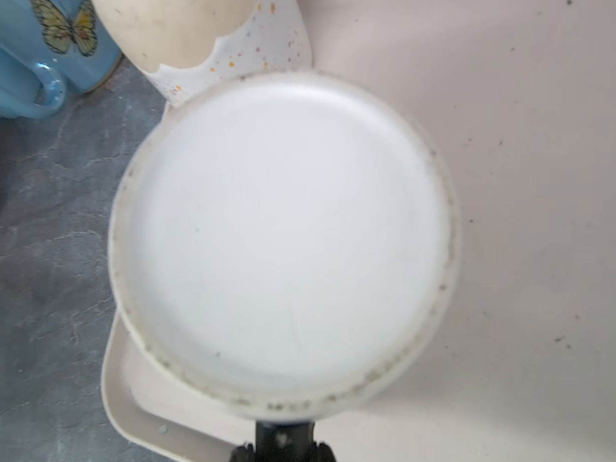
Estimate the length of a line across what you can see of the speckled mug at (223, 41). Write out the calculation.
True span ≈ 9.7 cm
Edges: (116, 41), (308, 41)
Apparent span = 308 − 116 = 192 px
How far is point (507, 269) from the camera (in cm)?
14.6
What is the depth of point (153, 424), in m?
0.19
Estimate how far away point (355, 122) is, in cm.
7.8
